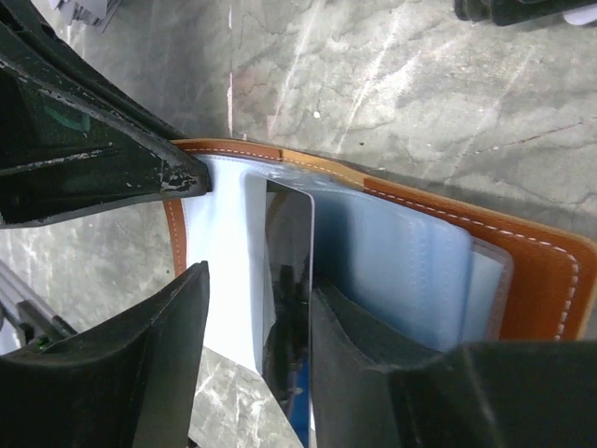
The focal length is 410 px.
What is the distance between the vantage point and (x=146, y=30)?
7.30 inches

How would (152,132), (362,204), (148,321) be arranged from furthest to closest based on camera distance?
(152,132)
(362,204)
(148,321)

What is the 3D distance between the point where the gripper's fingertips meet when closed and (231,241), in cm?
2.3

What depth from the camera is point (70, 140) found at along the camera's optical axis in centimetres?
14.8

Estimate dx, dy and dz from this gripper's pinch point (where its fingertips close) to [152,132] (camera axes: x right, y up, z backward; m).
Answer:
(-0.041, 0.054, -0.006)

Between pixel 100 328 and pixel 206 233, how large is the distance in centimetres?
9.0

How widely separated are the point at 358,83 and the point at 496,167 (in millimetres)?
47

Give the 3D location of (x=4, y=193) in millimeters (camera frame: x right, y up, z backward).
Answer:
(-112, 12, -146)

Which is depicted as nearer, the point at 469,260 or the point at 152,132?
the point at 469,260

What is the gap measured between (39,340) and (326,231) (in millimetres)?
387

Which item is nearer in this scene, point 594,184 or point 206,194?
point 594,184

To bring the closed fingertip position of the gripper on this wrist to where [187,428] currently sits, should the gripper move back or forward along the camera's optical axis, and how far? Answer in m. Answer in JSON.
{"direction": "back", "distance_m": 0.036}

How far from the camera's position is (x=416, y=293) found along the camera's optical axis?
0.355 feet

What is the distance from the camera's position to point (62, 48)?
14.9cm

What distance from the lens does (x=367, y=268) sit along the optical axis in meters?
0.12

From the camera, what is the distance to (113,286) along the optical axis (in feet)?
0.91

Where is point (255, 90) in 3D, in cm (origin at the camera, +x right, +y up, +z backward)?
(-1.7, 5.1, -15.2)

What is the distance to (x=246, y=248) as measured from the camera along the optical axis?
16.0 cm

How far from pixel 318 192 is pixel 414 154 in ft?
0.10

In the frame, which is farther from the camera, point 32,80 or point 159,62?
point 159,62

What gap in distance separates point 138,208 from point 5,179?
8.6 centimetres

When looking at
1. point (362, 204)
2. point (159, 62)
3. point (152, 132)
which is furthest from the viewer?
point (159, 62)

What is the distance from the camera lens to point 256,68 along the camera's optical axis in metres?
0.15

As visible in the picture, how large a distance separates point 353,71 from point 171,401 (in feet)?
0.34

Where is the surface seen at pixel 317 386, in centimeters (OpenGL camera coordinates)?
(0.5, -4.3, -10.7)

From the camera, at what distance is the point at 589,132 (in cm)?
9.4

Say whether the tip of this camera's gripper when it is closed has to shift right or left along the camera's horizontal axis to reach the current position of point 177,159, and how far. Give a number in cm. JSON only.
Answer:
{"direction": "left", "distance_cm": 3.1}
